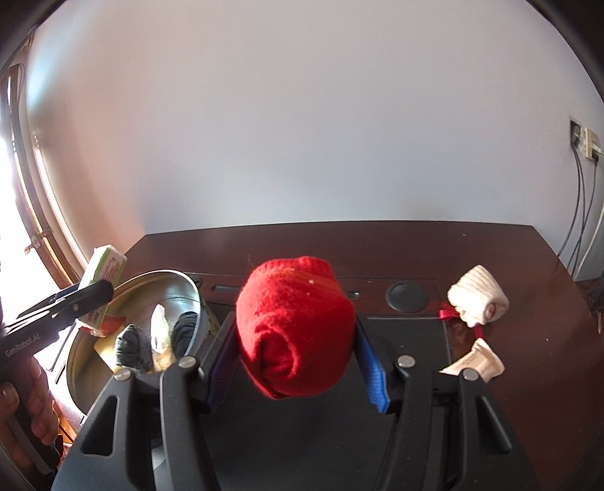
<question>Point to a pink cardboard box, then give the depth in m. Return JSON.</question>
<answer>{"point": null, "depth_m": null}</answer>
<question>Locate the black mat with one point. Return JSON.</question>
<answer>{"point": [408, 332]}</answer>
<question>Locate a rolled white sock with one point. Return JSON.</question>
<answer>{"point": [479, 300]}</answer>
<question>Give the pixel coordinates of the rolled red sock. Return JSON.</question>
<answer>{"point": [295, 329]}</answer>
